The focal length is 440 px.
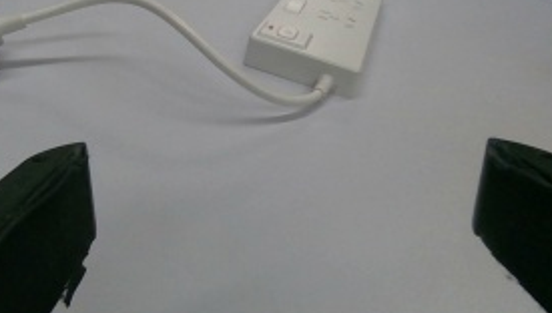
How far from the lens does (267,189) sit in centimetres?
24.6

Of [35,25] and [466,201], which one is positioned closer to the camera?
[466,201]

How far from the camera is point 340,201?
251 millimetres

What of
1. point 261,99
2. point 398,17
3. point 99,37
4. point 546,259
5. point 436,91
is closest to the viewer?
point 546,259

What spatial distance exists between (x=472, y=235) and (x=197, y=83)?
0.198 m

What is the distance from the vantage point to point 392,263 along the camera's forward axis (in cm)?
22.6

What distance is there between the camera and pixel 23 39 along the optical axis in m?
0.305

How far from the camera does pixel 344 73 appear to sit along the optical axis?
31.8 centimetres

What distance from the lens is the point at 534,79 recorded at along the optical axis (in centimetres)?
41.6

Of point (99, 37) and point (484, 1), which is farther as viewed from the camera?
point (484, 1)

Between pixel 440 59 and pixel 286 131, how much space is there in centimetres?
20.4

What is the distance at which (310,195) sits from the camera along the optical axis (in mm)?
249

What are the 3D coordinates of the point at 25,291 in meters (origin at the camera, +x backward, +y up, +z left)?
(-0.065, -0.021, 0.039)

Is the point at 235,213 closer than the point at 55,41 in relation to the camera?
Yes

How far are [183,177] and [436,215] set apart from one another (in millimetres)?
145

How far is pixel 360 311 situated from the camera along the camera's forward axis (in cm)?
20.2

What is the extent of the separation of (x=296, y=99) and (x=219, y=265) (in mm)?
132

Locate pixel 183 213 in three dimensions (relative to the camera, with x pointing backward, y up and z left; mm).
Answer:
(-221, -29, 47)

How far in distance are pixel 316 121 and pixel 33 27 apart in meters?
0.231

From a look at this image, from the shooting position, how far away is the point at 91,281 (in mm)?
184

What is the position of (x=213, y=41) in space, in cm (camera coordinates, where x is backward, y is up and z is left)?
(-35.7, 9.6, 5.2)

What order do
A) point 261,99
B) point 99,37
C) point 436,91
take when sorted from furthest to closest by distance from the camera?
point 436,91 > point 99,37 > point 261,99

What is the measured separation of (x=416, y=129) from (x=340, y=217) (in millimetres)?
113
